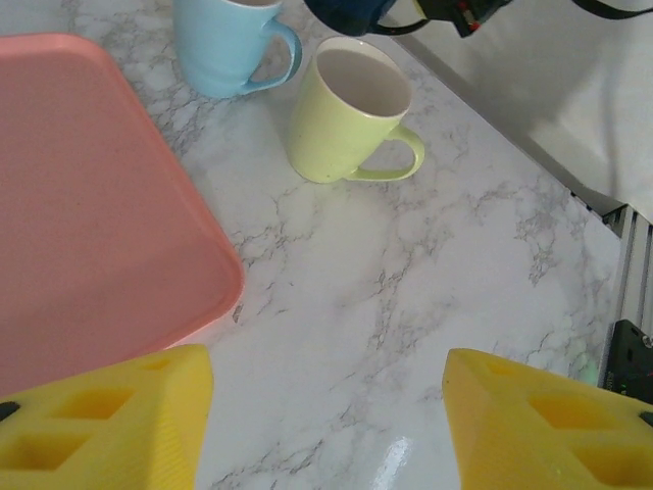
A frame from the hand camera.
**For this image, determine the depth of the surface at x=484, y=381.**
74 millimeters, roughly.

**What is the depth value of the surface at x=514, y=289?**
The surface at x=514, y=289 sits about 407 millimeters away.

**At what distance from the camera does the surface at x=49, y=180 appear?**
The depth is 276 millimeters.

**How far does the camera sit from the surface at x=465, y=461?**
I'd estimate 82 millimeters.

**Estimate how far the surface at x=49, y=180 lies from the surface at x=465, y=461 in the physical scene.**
My estimate is 308 millimeters.

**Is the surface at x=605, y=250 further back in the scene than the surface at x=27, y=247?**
yes

